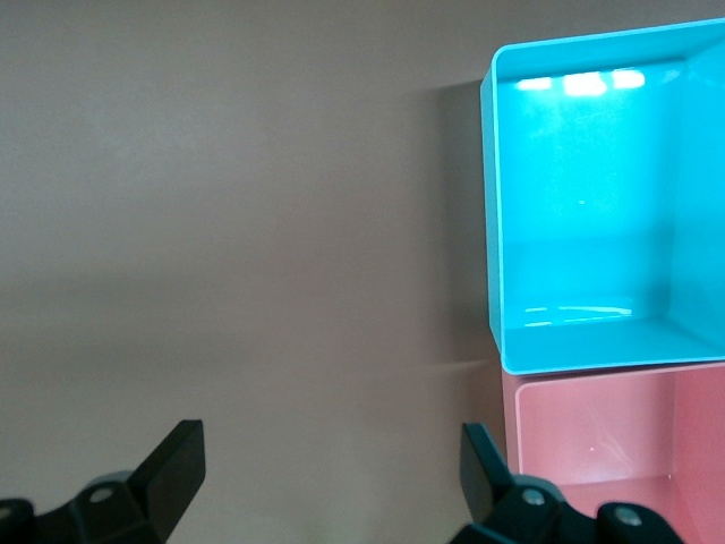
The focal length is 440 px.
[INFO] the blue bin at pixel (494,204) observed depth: 17.2 inches
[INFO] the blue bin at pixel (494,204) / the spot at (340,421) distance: 13.6 inches
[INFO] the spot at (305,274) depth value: 21.3 inches
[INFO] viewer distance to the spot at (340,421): 23.0 inches
